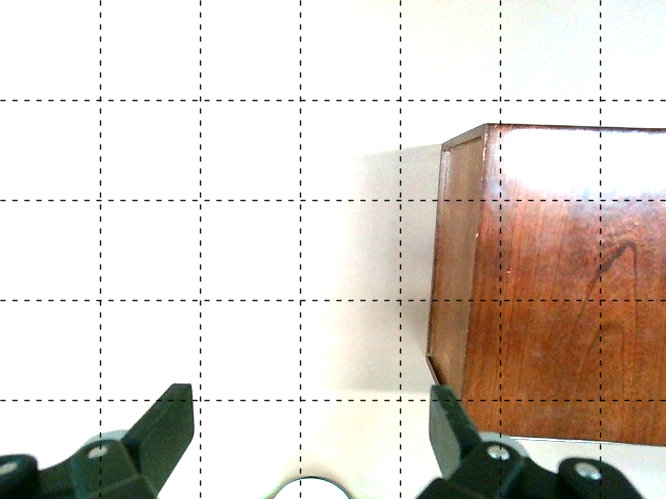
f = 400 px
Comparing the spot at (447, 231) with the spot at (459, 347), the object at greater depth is the spot at (447, 231).
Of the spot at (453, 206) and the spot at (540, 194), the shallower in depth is the spot at (540, 194).
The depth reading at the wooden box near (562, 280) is 0.42 m.
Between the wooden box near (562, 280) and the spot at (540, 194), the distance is 0.09 m.
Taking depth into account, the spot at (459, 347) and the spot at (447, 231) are 0.16 m apart.
